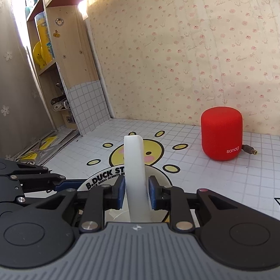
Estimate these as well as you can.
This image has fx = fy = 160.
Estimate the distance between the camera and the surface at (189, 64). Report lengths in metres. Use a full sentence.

Seen from the camera, the surface at (189, 64) lies at a depth of 0.323 m.

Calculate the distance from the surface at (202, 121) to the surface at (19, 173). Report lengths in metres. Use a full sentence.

The distance from the surface at (202, 121) to the surface at (19, 173) is 0.275 m.

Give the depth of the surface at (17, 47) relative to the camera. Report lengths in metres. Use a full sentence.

Judging by eye, the surface at (17, 47) is 0.372 m from the camera.

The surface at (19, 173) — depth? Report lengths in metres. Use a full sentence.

The distance between the lens and the surface at (19, 173) is 0.134 m.

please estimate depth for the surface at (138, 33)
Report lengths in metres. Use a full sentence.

Along the camera's viewing axis, the surface at (138, 33) is 0.340 m out.

